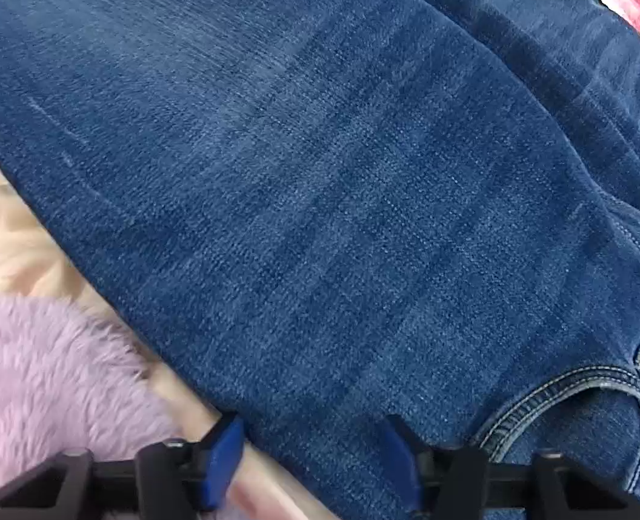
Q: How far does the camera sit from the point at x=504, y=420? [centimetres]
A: Maybe 14.9 centimetres.
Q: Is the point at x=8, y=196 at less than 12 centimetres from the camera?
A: No
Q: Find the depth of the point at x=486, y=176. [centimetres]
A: The camera is 17.3 centimetres from the point at x=486, y=176.
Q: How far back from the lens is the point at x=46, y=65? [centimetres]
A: It's about 16.3 centimetres away.
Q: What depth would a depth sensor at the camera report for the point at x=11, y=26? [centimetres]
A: It's roughly 16.6 centimetres from the lens.
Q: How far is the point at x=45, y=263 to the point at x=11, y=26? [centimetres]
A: roughly 13.0 centimetres
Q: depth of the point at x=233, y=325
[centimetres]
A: Around 14.8 centimetres.
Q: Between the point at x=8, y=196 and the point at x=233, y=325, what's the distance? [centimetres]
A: I'd say 11.6 centimetres.
